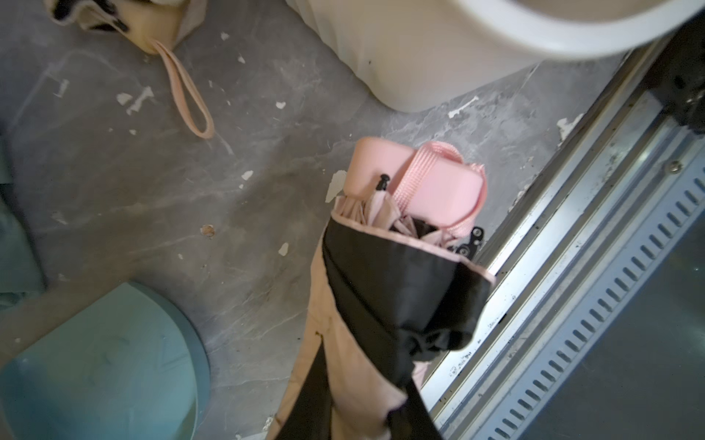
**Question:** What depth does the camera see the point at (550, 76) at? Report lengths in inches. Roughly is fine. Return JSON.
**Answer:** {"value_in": 8}

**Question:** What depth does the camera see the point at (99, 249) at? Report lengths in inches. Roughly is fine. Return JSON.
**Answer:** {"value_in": 7}

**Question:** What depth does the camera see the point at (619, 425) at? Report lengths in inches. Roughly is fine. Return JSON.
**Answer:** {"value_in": 9}

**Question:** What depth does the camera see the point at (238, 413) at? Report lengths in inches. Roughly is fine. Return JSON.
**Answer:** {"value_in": 8}

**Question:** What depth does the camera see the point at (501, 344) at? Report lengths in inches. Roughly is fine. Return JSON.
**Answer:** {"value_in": 9}

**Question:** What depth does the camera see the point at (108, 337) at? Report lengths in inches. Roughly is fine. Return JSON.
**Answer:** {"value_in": 7}

